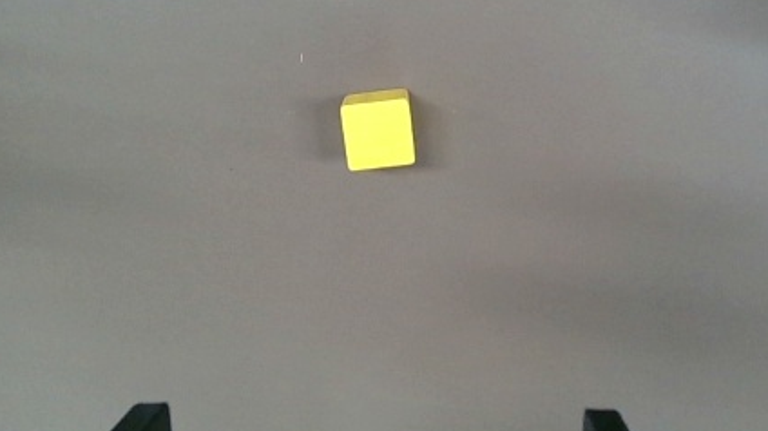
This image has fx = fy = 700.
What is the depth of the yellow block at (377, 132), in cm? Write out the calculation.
True size ≈ 5.4 cm
Opposite edges: (373, 93), (382, 167)
Size in the image = √((382 − 373)² + (167 − 93)²) = 75 px
Depth = focal length × true size / size in the image = 700 × 5.4 / 75 = 50.4 cm
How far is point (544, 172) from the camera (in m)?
0.57
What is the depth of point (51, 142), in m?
0.56
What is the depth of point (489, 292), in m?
0.60
